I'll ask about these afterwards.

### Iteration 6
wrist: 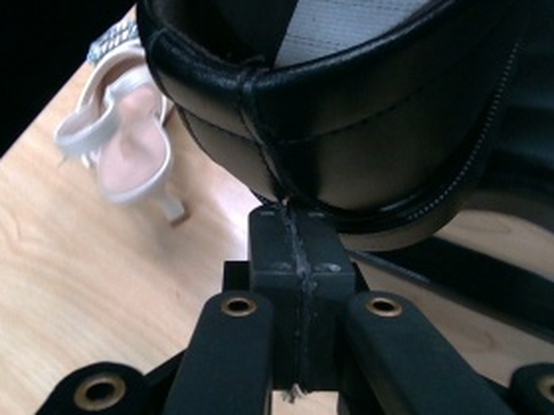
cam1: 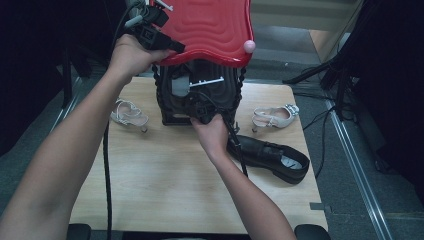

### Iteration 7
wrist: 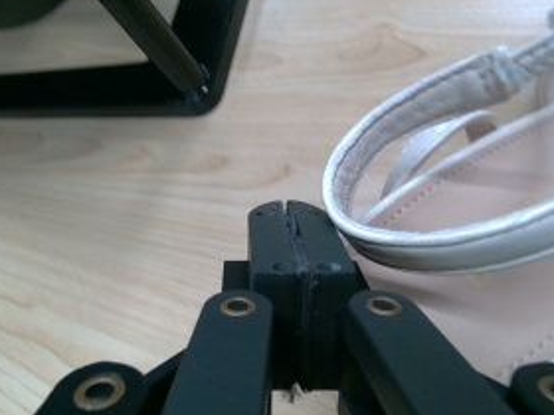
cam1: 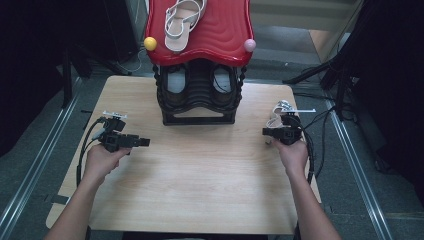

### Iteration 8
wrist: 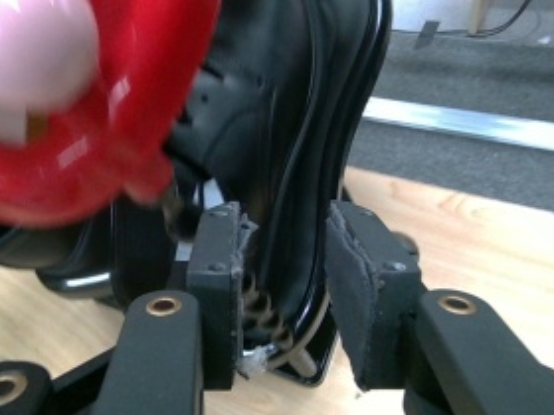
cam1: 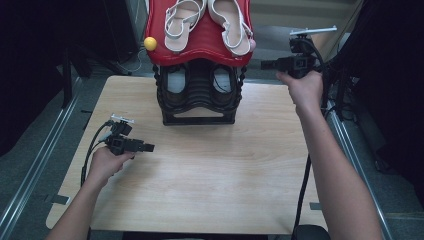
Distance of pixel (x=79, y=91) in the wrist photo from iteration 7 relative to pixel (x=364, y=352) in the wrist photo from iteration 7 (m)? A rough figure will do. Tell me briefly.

About 0.24 meters apart.

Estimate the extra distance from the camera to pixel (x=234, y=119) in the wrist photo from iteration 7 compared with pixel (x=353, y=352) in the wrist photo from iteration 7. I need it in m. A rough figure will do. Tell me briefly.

Something like 0.14 meters.

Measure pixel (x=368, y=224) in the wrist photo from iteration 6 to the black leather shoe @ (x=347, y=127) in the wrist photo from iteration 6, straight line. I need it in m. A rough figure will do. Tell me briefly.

Roughly 0.05 meters in a straight line.

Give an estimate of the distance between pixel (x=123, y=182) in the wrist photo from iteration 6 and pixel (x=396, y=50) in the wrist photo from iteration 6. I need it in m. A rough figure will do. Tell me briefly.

It's about 0.21 meters.

